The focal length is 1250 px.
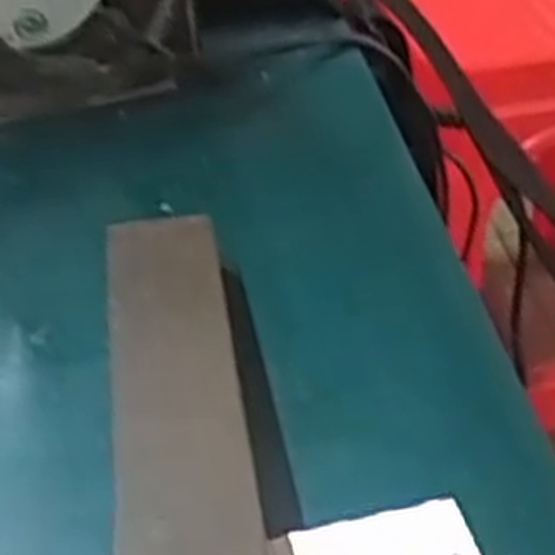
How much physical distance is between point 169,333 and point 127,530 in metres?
0.069

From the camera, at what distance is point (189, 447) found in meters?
0.281

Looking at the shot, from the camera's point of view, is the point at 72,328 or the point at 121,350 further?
the point at 72,328

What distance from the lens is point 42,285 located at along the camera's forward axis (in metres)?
0.383

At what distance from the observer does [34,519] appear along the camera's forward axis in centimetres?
30.7

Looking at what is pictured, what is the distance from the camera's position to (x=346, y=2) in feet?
1.733

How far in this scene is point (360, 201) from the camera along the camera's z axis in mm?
412

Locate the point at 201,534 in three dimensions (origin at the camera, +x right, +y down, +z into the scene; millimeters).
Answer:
(-16, 54, 261)

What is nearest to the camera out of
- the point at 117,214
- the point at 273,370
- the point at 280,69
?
the point at 273,370

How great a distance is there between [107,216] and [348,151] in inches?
3.41

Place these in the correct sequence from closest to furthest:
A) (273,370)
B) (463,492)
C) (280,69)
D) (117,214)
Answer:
(463,492), (273,370), (117,214), (280,69)

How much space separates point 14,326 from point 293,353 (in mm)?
84

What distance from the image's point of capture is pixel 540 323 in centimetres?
113.2

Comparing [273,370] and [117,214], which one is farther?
[117,214]

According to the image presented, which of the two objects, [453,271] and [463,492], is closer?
[463,492]

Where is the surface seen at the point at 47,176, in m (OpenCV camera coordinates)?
(-0.079, -0.035, 0.430)

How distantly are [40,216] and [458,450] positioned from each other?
0.553 ft

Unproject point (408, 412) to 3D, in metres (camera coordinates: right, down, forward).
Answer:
(0.035, 0.036, 0.331)

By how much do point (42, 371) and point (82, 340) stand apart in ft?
0.053

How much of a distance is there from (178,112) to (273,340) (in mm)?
137

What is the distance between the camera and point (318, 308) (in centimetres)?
36.5

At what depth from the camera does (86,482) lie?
0.316m

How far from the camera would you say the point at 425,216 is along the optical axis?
15.82 inches
